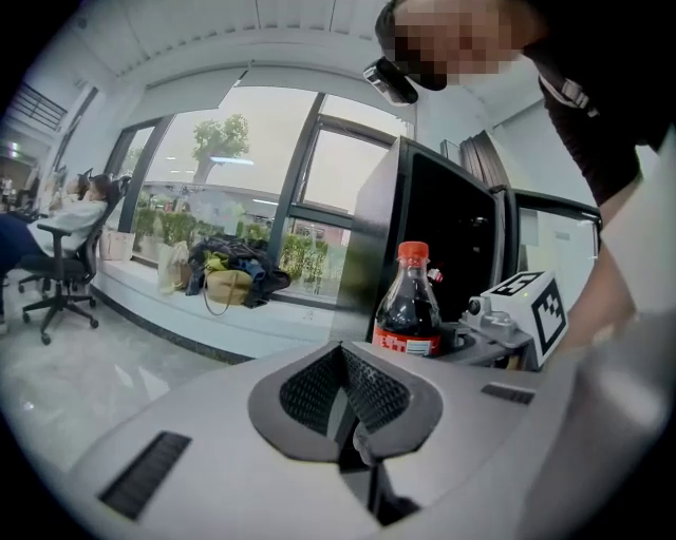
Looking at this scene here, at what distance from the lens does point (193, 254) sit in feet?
2.572

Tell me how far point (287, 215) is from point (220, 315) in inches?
29.78

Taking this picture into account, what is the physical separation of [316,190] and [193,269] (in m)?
0.986

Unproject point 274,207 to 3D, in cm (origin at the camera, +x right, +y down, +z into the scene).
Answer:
(-46.4, -43.0, 105.4)

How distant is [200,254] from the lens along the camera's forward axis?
81.2cm

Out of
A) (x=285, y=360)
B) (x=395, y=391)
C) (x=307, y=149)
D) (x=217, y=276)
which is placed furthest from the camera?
(x=307, y=149)

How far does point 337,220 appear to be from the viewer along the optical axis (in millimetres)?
1106

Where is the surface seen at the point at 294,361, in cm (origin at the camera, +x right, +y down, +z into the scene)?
(-2.6, 5.5, 8.3)

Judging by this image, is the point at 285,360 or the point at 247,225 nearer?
the point at 285,360

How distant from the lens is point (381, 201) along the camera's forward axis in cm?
33.4

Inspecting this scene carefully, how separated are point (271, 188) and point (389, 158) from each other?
999 millimetres

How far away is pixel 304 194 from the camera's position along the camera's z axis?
1.116m

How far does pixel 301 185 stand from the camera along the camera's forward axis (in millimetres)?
1066

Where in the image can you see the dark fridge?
(443, 227)

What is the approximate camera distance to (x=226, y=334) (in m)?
0.763

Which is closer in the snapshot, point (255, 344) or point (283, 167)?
point (255, 344)

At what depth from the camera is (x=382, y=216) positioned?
32.0 centimetres

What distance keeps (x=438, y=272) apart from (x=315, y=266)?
2.740 feet
